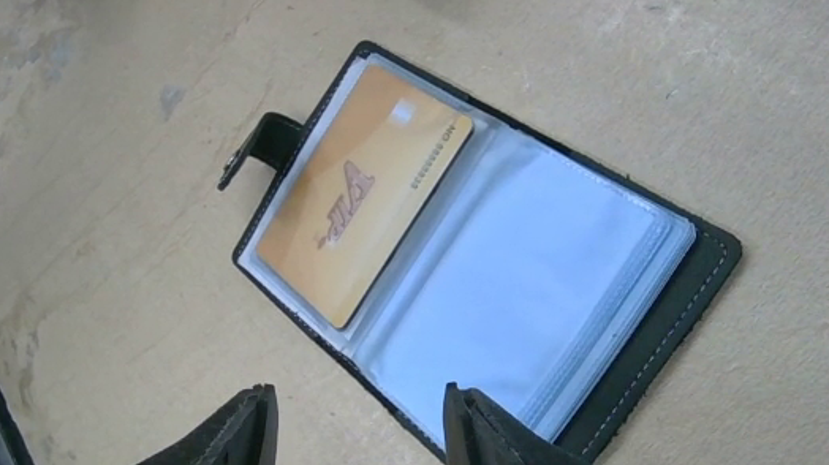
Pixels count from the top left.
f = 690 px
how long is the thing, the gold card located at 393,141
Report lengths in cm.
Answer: 8.6cm
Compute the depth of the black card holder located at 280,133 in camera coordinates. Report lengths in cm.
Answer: 27.5cm
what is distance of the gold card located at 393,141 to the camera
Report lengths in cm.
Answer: 24.6cm
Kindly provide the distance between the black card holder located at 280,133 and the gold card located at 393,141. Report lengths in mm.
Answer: 53mm
